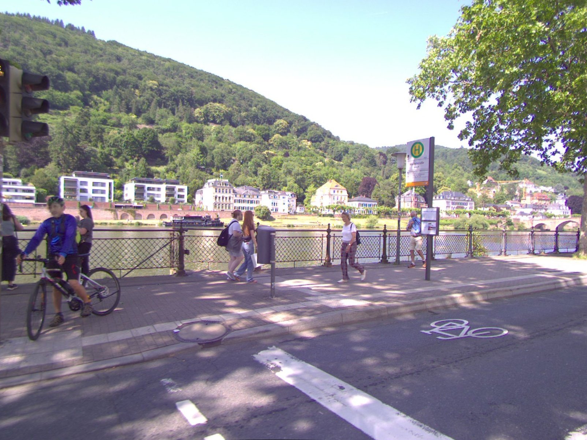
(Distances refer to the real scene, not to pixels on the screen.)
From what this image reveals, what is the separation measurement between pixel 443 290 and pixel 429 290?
28 centimetres

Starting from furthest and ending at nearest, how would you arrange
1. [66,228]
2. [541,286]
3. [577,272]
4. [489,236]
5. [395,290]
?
[489,236] → [577,272] → [541,286] → [395,290] → [66,228]

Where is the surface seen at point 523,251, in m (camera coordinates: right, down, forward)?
(11.28, 1.48, 18.26)

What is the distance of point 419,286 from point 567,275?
16.4ft

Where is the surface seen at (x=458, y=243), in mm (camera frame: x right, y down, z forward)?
(6700, 936, 15086)

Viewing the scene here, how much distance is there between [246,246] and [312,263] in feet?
13.5

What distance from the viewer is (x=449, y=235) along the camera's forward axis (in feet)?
48.7

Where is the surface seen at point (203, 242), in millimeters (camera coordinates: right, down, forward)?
(-2507, 594, 9866)

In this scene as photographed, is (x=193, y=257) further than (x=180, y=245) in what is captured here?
Yes

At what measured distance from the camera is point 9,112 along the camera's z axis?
4159 millimetres

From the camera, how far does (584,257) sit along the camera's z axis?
15.6 metres

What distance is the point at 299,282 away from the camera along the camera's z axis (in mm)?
8274

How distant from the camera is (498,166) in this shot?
20456 millimetres

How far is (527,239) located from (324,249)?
1249cm

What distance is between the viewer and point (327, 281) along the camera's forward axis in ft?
27.9

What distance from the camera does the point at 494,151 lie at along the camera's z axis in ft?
72.5

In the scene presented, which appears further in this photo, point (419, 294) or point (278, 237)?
point (278, 237)

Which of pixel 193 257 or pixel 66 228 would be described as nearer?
pixel 66 228

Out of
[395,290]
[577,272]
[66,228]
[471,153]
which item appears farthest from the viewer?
[471,153]

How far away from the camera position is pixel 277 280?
8.39m

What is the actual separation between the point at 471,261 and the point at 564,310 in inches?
256

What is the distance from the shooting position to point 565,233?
20404 millimetres

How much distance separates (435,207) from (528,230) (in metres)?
12.3
